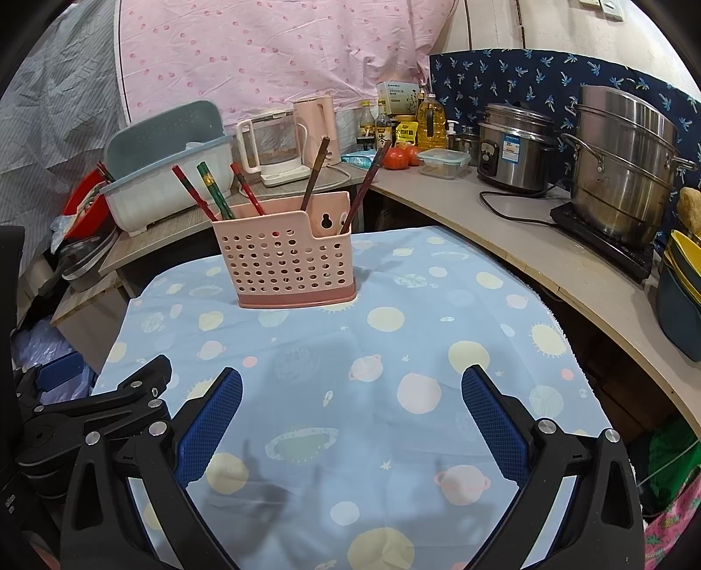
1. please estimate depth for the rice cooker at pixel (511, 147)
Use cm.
56.9 centimeters, roughly.
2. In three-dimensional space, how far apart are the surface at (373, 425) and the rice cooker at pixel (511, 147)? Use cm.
Around 74.6 centimeters.
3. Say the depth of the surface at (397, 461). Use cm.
The camera is 21.4 centimeters from the surface at (397, 461).
